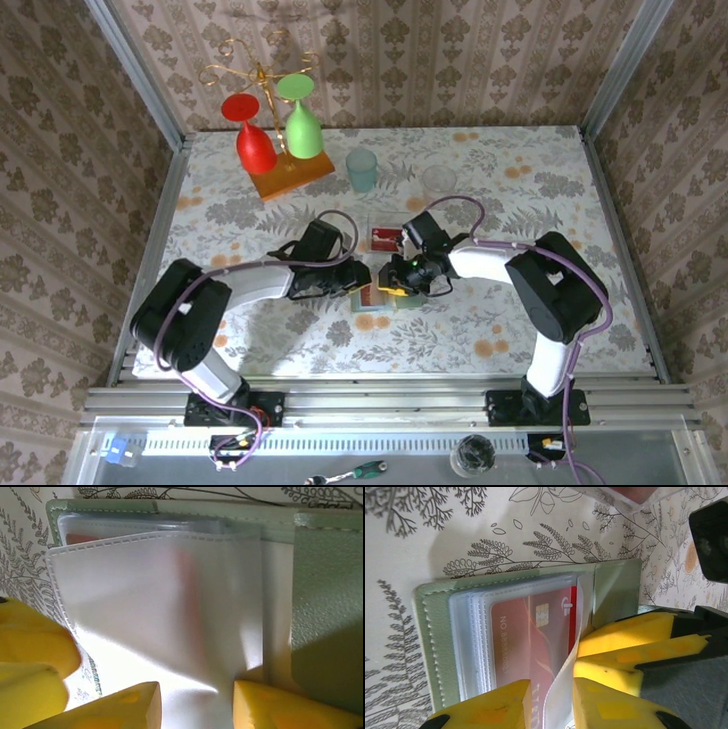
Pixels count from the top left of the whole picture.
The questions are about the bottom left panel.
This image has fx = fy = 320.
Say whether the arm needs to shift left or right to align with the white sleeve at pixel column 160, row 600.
Left, no doubt.
